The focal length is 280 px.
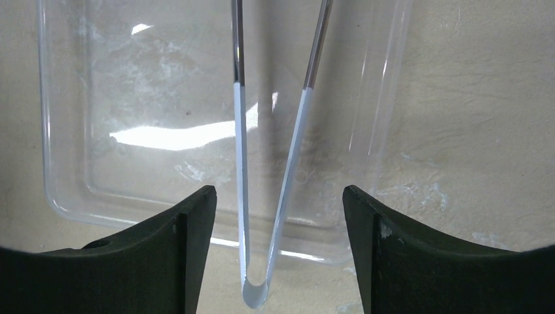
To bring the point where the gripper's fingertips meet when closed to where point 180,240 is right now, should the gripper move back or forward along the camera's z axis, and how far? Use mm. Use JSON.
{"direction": "back", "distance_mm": 53}

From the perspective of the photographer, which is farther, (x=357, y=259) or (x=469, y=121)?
(x=469, y=121)

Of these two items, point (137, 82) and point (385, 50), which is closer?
point (385, 50)

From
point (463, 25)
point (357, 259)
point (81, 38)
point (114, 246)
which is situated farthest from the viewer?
point (81, 38)

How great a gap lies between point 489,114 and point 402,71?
64 mm

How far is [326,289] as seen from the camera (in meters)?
0.225

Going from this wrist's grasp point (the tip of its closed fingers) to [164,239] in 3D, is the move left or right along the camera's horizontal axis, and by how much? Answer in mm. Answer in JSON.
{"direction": "left", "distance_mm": 34}

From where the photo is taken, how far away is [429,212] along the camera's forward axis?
0.203 metres

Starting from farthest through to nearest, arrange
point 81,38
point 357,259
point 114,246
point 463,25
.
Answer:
1. point 81,38
2. point 463,25
3. point 357,259
4. point 114,246

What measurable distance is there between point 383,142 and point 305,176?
60 mm

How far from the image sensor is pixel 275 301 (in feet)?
0.763

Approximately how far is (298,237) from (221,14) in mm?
171

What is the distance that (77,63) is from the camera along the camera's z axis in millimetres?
214

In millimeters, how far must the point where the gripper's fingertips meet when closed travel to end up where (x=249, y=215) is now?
80

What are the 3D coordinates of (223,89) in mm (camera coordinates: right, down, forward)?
(-43, -52, 204)

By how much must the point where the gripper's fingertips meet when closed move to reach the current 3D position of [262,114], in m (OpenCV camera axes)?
(-0.013, -0.049, 0.055)

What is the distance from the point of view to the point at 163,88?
21.0 centimetres

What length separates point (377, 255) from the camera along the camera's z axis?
97 millimetres

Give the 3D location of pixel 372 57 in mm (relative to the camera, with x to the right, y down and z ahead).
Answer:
(60, -69, 187)

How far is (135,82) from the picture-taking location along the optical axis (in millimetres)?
212

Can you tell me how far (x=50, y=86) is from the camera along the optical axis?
0.221 m

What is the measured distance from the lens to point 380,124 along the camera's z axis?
195 mm

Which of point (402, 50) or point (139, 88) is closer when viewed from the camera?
point (402, 50)

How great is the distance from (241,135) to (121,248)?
0.144 meters

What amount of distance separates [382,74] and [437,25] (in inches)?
1.75

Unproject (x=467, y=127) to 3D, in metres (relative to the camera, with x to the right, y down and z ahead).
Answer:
(0.124, -0.023, 0.188)

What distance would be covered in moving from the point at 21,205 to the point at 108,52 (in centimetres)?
16.2
